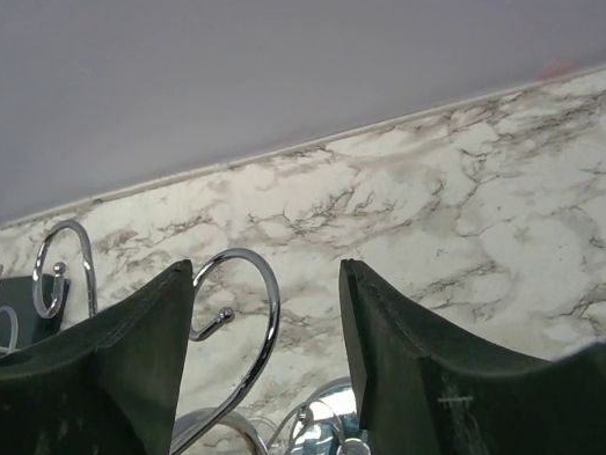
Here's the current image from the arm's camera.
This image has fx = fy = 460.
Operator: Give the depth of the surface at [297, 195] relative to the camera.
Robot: 22.9 inches
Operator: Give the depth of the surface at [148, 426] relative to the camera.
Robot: 4.0 inches
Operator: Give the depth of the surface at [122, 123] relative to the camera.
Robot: 23.0 inches
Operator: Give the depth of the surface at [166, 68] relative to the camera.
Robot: 19.2 inches
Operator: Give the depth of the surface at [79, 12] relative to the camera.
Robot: 16.3 inches
